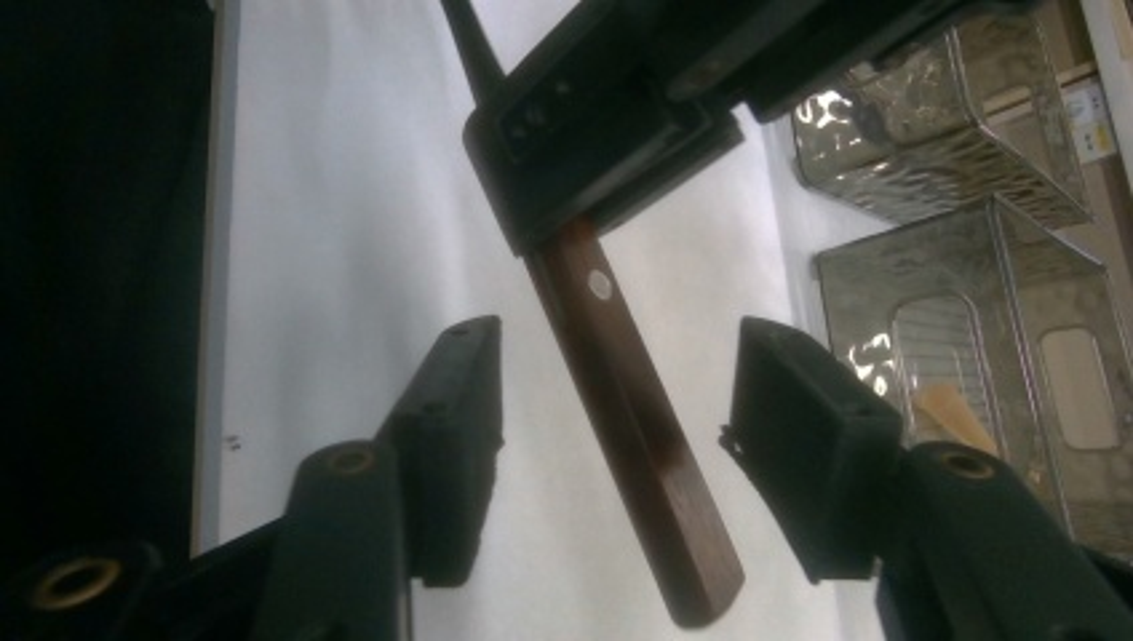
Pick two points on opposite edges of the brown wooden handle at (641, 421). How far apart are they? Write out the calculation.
True span ~ 1.4 cm
Edges: (600, 439), (672, 409)
Span in pixels = sqrt((672 - 600)**2 + (439 - 409)**2) = 78 px
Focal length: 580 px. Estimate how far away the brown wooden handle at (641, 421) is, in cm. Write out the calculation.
Depth = focal length * true span / span in pixels = 580 * 1.4 / 78 = 10.4 cm
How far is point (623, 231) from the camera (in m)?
0.197
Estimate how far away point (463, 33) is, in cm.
11.1
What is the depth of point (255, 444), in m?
0.114
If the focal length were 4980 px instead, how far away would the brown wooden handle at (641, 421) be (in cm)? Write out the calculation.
Depth = focal length * true span / span in pixels = 4980 * 1.4 / 78 = 89.4 cm
